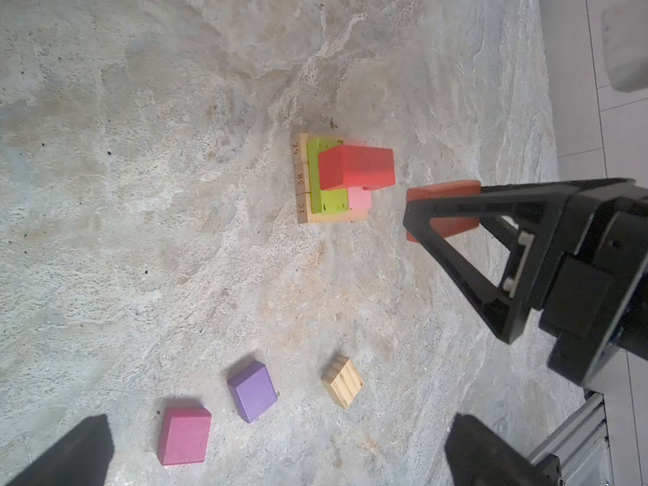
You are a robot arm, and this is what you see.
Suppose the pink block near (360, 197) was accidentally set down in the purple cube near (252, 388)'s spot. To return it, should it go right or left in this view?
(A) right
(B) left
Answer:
(A) right
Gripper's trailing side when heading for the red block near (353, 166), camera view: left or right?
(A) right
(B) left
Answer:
(B) left
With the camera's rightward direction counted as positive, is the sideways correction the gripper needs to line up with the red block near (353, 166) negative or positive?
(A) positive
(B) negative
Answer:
(A) positive
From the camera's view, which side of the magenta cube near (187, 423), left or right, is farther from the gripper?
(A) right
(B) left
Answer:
(B) left
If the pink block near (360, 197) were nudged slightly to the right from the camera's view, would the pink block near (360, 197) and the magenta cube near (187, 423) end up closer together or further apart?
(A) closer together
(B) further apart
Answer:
(B) further apart
